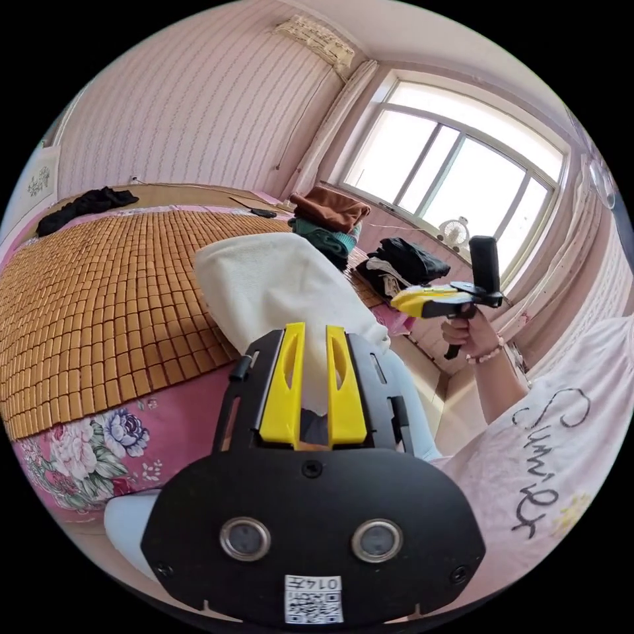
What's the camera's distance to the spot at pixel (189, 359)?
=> 0.254 meters
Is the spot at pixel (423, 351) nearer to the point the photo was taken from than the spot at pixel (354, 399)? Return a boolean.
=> false
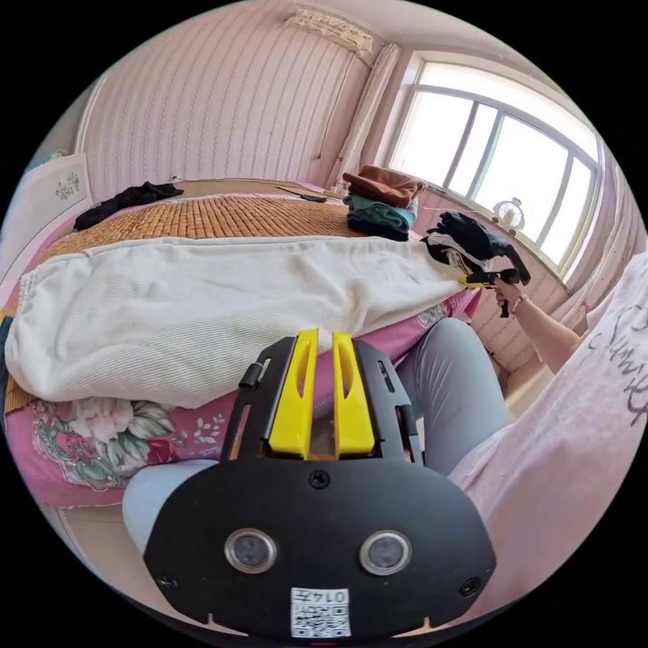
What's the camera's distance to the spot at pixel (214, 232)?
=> 0.435 meters
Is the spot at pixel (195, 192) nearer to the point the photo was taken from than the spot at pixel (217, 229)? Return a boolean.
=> false
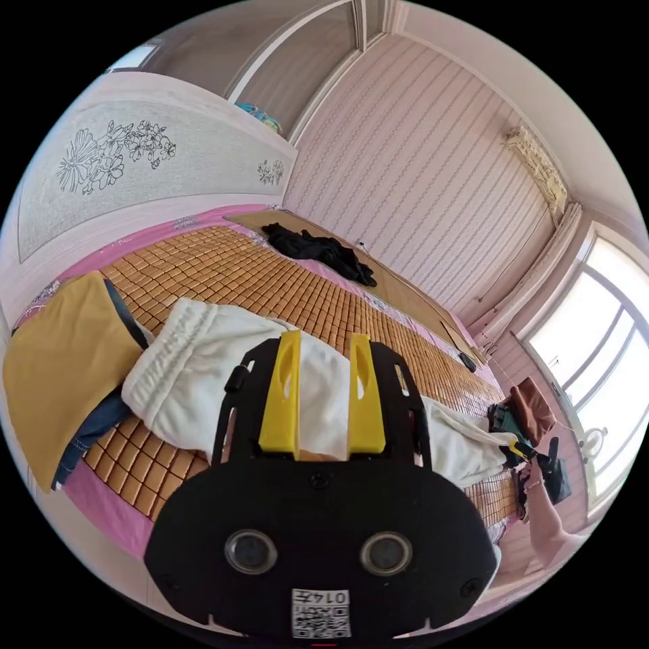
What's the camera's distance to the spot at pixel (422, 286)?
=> 1.996 meters
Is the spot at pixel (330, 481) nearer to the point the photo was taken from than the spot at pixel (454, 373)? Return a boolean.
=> true
